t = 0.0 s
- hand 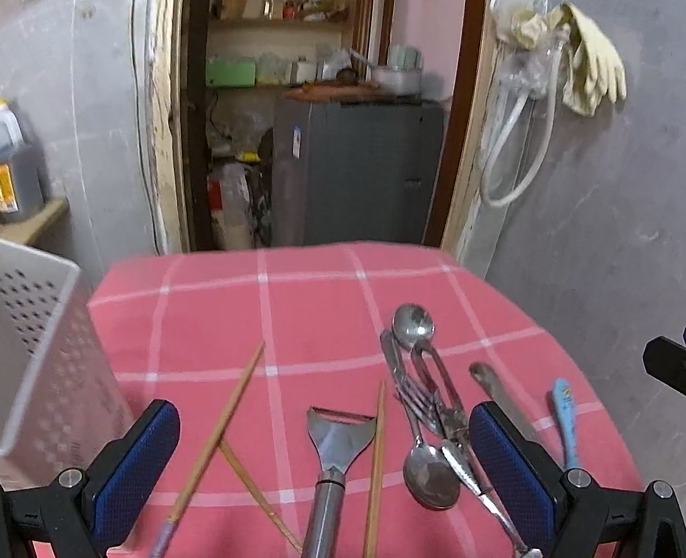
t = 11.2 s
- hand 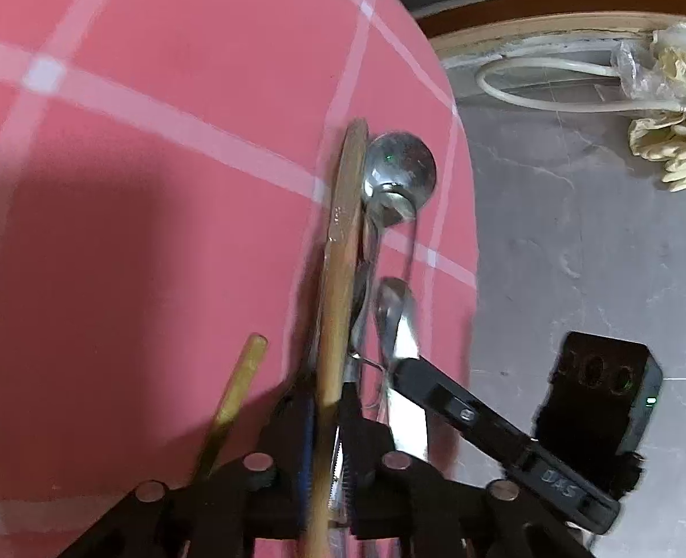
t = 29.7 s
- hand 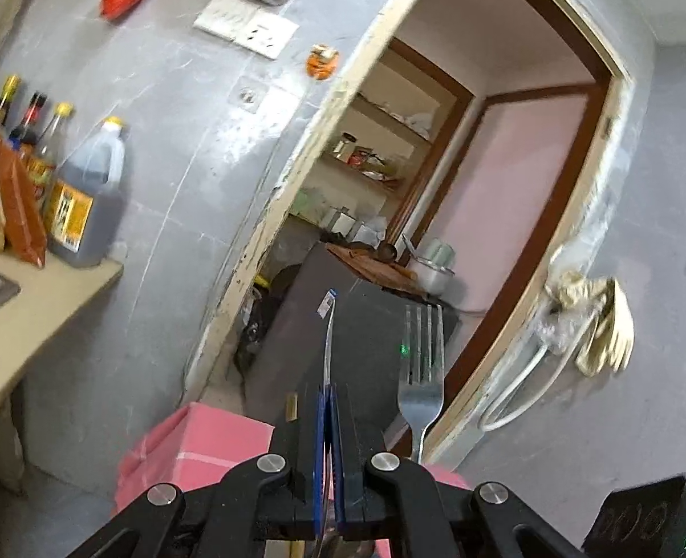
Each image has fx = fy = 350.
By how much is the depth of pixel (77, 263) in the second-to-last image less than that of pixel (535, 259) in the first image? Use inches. 28.0 inches
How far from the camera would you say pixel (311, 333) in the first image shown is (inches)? 12.0 inches
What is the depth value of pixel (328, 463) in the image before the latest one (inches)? 3.8 inches
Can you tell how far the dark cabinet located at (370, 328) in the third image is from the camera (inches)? 45.8 inches
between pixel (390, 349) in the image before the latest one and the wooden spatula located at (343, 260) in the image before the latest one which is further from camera Pixel (390, 349) in the image before the latest one
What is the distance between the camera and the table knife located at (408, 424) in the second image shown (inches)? 6.0 inches
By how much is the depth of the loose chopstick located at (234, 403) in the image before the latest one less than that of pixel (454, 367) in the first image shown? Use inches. 7.7 inches
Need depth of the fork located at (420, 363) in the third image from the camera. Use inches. 6.9 inches
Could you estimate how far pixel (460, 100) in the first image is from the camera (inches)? 30.5 inches
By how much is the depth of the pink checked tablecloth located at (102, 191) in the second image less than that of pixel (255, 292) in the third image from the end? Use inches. 10.5 inches
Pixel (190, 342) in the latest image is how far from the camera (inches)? 25.7 inches
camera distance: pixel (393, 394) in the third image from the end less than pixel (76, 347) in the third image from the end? No
